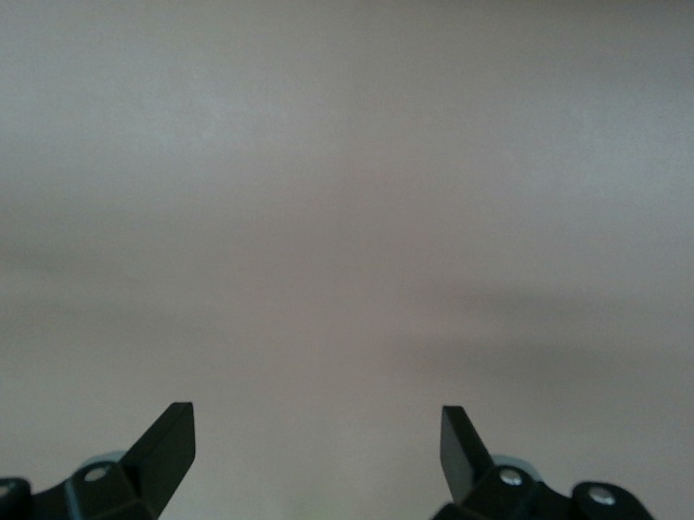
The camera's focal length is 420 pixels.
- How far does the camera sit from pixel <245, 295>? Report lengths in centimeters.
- 56.9 centimeters.
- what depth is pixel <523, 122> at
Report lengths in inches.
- 20.3 inches.
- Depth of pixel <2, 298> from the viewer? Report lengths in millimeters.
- 582 millimeters.
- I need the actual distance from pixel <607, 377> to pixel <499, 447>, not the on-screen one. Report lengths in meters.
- 0.178 meters.
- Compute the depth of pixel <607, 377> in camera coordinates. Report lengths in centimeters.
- 56.9 centimeters.
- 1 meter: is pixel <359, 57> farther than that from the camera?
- No.
